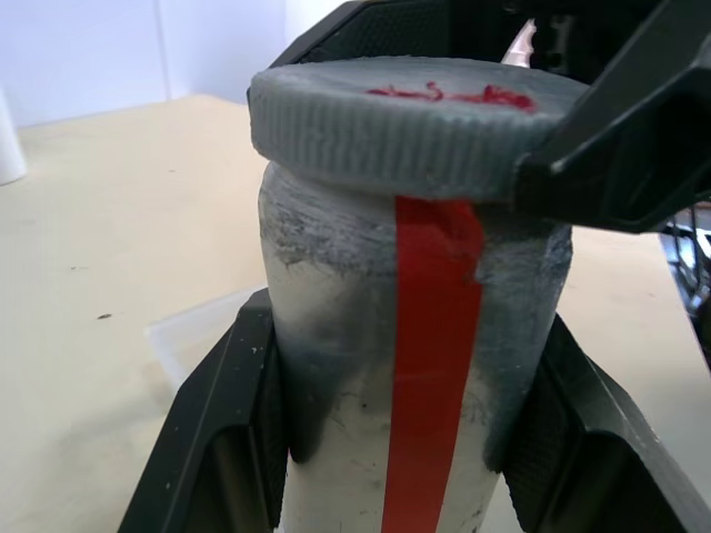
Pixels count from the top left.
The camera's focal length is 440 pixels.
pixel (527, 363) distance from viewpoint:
2.5 inches
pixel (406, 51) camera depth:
3.3 inches
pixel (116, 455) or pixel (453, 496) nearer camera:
pixel (453, 496)
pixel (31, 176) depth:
16.9 inches
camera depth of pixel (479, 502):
3.1 inches
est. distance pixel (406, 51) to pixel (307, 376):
2.5 inches
